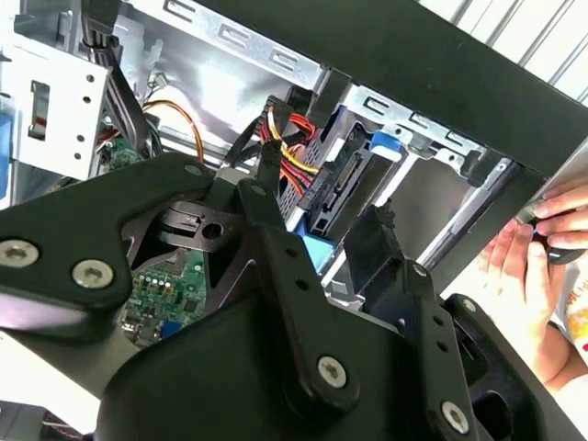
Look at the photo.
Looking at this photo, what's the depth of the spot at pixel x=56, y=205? Roughly 7.2 centimetres from the viewpoint.
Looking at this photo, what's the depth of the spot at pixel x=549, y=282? Roughly 39.2 centimetres from the viewpoint.
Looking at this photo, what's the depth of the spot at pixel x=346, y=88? Roughly 16.2 centimetres from the viewpoint.
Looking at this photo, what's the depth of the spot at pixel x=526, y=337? Roughly 46.4 centimetres from the viewpoint.
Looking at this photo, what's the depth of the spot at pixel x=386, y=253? Roughly 12.5 centimetres from the viewpoint.
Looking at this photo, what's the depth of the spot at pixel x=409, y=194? Roughly 29.5 centimetres from the viewpoint.
